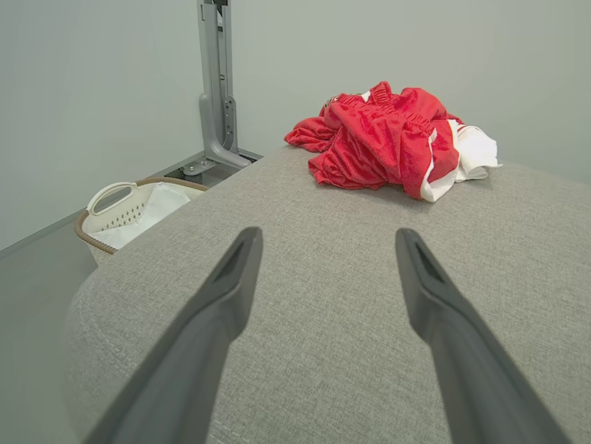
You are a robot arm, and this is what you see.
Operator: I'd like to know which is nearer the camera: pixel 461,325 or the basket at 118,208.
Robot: pixel 461,325
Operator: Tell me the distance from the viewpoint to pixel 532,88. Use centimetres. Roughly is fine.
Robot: roughly 62cm
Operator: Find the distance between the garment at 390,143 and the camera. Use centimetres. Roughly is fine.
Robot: roughly 31cm
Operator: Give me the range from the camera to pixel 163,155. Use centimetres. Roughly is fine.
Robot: roughly 88cm
